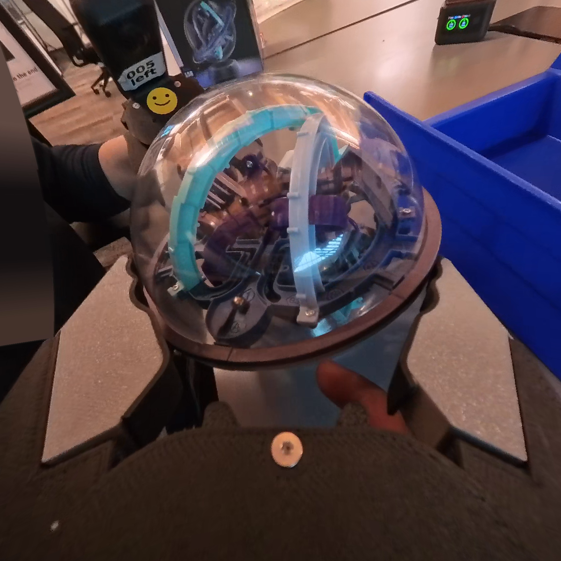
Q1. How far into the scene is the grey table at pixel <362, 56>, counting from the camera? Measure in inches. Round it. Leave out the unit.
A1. 19

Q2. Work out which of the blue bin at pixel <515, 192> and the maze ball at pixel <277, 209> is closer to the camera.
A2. maze ball

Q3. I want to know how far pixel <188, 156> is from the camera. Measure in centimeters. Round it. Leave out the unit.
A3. 11

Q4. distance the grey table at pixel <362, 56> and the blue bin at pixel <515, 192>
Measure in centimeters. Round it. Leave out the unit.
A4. 53

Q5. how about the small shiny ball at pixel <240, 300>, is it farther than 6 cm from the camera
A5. yes

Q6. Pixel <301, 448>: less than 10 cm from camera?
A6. yes

